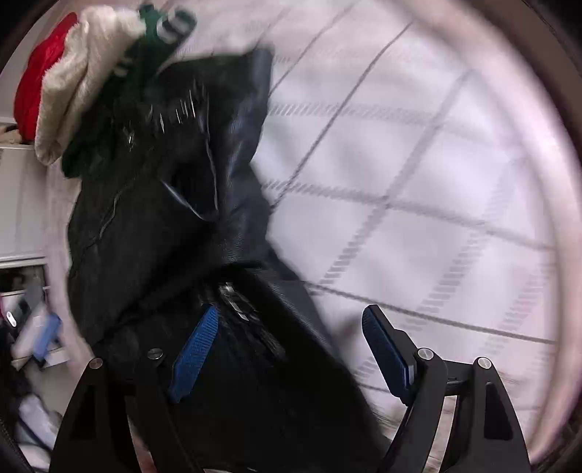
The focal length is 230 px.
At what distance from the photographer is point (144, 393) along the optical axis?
0.044 metres

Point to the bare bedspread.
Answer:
(419, 189)

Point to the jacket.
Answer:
(163,203)

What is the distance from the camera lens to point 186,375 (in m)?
0.062

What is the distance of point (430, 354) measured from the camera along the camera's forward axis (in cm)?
6.2

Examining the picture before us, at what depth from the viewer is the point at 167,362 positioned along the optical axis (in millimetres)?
60

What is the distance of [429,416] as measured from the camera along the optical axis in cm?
3.7

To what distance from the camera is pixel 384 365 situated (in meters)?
0.071

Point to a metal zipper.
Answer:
[236, 298]

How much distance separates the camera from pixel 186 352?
6.9 centimetres
